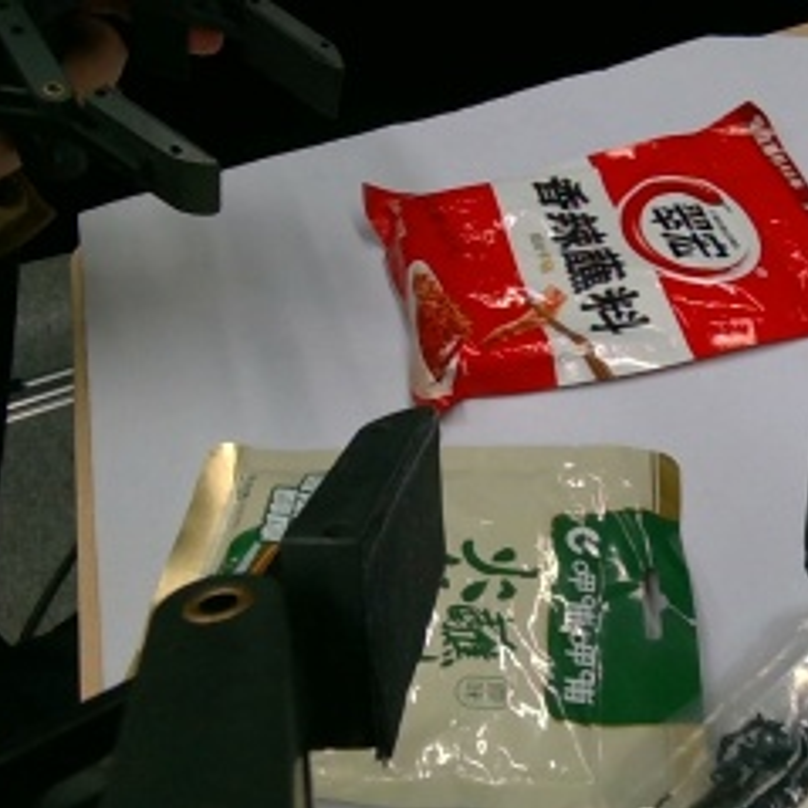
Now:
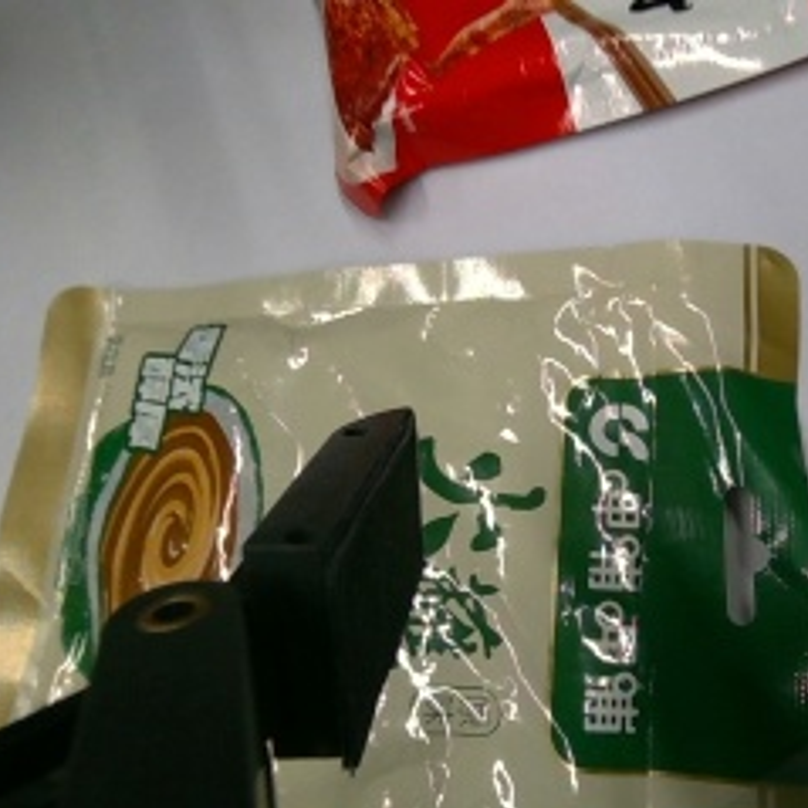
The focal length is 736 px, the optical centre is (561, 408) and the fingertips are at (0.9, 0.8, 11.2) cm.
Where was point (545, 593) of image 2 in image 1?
[540, 624]
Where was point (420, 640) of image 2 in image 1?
[464, 649]
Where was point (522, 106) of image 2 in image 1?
[528, 370]
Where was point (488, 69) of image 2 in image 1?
[512, 348]
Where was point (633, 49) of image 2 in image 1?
[592, 349]
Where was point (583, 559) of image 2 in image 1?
[562, 607]
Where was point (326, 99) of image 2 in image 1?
[406, 354]
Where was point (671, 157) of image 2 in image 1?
[609, 406]
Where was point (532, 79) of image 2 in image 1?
[536, 357]
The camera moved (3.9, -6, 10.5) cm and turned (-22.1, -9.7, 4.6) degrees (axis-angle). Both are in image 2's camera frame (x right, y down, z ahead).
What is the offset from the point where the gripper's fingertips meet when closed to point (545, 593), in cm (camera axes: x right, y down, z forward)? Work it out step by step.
Same point in image 1: (540, 624)
Lens distortion: small
With the camera's turn undone = (540, 624) rotated by (22.1, 9.7, -4.6) degrees = (671, 330)
Parallax in y = 330 - 593 = -263 px
Pixels from centre = 330 - 408 = -78 px
Depth = (focal length * move down - pixels from centre * move ahead) / parallax = (736 * (-6) - (-78) * 10.5) / (-263) = (-4416 - (-819)) / (-263) = -3597 / (-263) = 13.7 cm
Right of the camera = (x - centre x) * depth / focal length = (545 - 561) * 13.7 / 736 = -0.3 cm
Down from the camera = (y - centre y) * depth / focal length = (593 - 408) * 13.7 / 736 = 3.4 cm
From the fingertips = (right, down, depth) - fingertips = (-0.3, 3.4, 13.7) - (0.9, 0.8, 11.2) = (-1.2, 2.6, 2.5) cm
If I closed now, would that point be between the fingertips? no
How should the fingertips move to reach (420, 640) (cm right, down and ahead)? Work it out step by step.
Same point in image 1: (464, 649)
Lens distortion: small
With the camera's turn undone = (464, 649) rotated by (22.1, 9.7, -4.6) degrees = (600, 358)
Parallax in y = 358 - 640 = -282 px
Pixels from centre = 358 - 408 = -50 px
Depth = (focal length * move down - pixels from centre * move ahead) / parallax = (736 * (-6) - (-50) * 10.5) / (-282) = (-4416 - (-525)) / (-282) = -3891 / (-282) = 13.8 cm
Right of the camera = (x - centre x) * depth / focal length = (420 - 561) * 13.8 / 736 = -2.6 cm
Down from the camera = (y - centre y) * depth / focal length = (640 - 408) * 13.8 / 736 = 4.4 cm
From the fingertips = (right, down, depth) - fingertips = (-2.6, 4.4, 13.8) - (0.9, 0.8, 11.2) = (-3.5, 3.6, 2.6) cm
If I closed now, would that point be between the fingertips? no
